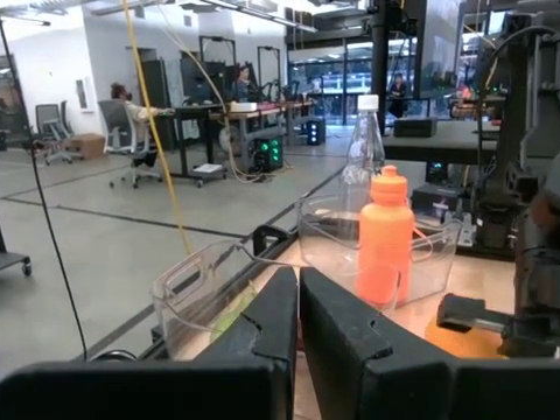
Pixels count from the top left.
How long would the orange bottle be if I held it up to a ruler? 7.6 inches or so.
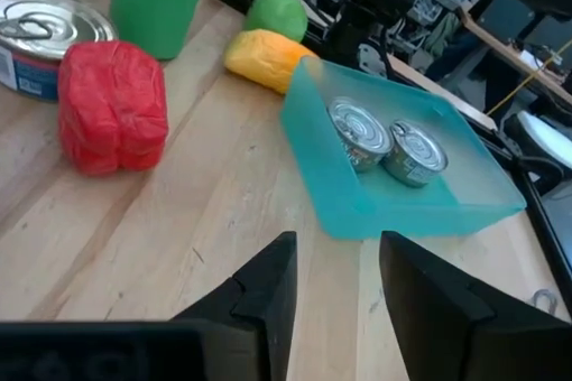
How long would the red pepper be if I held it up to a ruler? 3.4 inches or so.
